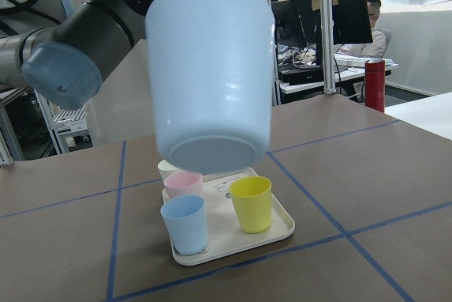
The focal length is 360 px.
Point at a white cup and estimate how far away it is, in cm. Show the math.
Pixel: (210, 25)
Endpoints: (150, 75), (272, 75)
Span in pixels = 272 - 150 = 122 px
True span ~ 9.1 cm
Distance = focal length * true span / span in pixels = 360 * 9.1 / 122 = 26.9 cm
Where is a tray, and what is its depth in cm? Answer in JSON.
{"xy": [229, 239], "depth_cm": 65.6}
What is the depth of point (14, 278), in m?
0.66
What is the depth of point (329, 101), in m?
1.31
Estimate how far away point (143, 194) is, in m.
0.88
